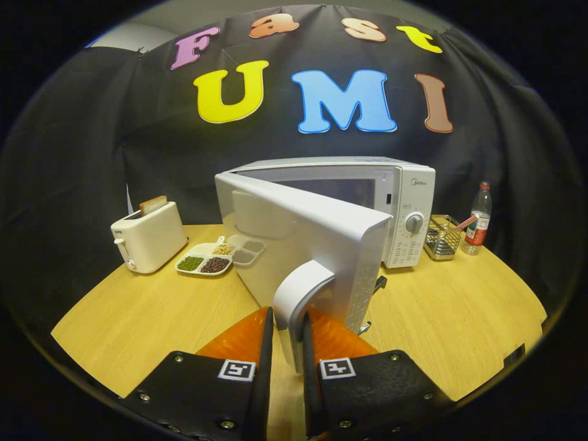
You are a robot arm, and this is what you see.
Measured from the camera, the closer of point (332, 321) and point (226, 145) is point (332, 321).
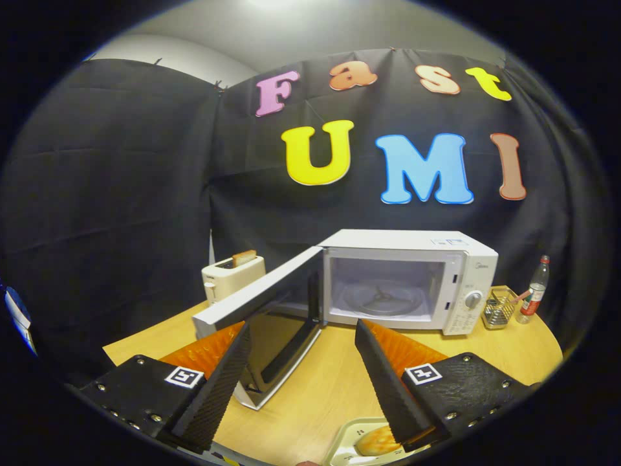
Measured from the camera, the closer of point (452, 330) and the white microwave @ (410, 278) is point (452, 330).
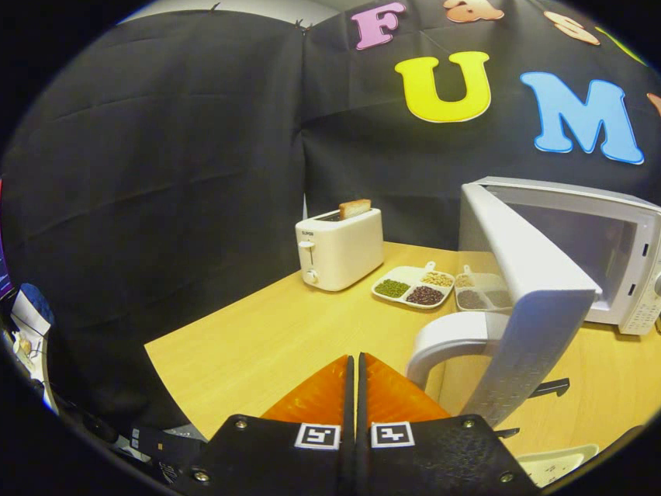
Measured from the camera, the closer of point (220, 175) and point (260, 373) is point (260, 373).
